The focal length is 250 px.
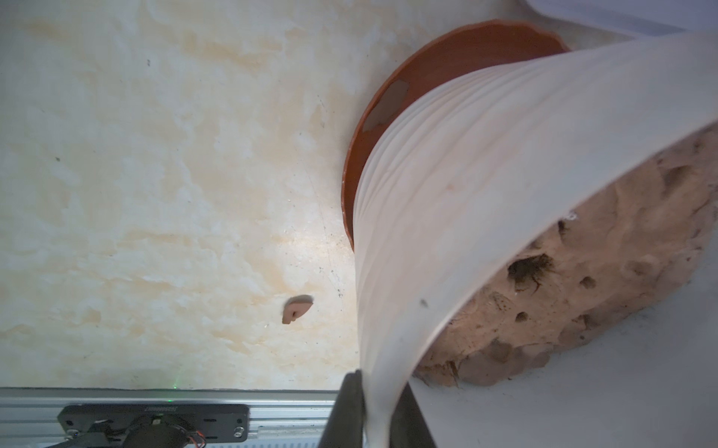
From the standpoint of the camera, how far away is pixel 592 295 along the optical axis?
0.415 feet

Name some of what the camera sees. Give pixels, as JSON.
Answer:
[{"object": "ceramic pot", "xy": [465, 174]}, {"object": "rust-brown saucer", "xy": [427, 66]}]

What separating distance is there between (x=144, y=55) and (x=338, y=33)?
0.120 m

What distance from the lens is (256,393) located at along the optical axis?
332 millimetres

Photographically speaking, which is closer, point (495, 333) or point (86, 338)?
point (495, 333)

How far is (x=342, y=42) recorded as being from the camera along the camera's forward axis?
16.3 cm

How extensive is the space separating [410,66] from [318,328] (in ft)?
0.829

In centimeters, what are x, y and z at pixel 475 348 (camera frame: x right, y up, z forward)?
(5.9, -5.9, 13.4)

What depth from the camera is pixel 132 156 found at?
0.178 m

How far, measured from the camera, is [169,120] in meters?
0.171

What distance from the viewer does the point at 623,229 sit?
109 millimetres

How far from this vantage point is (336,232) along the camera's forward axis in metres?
0.229

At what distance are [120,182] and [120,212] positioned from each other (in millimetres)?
25

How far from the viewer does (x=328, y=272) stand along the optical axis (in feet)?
0.821

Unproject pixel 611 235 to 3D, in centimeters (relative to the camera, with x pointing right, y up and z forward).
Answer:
(10.8, -0.1, 11.0)

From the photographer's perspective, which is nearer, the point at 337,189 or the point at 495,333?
the point at 495,333

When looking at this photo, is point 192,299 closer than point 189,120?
No
